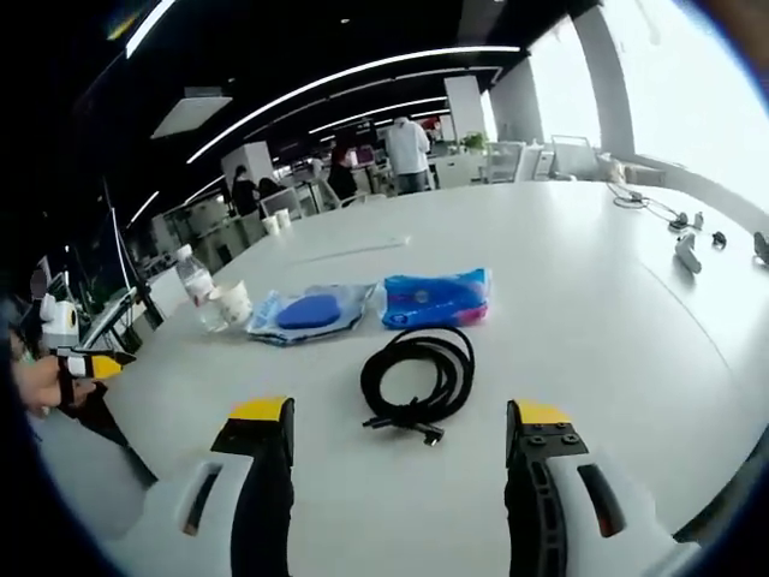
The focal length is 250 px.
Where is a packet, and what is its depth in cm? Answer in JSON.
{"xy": [437, 298], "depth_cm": 32.5}
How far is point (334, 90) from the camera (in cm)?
380.9
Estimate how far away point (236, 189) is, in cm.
294.8
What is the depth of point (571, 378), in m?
0.185
